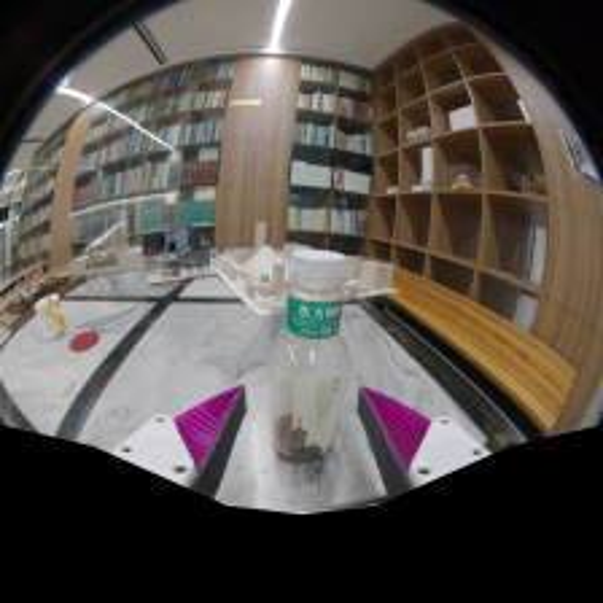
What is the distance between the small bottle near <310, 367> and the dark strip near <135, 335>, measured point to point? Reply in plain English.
A straight line from the small bottle near <310, 367> to the dark strip near <135, 335> would be 17.1 inches long.
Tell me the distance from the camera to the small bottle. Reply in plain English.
The camera sees the small bottle at a depth of 6.4 inches.
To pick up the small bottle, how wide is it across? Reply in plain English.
From the image, the width of the small bottle is estimated at 2.3 inches.
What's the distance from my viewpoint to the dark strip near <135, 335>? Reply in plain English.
From the lens, the dark strip near <135, 335> is about 16.0 inches away.
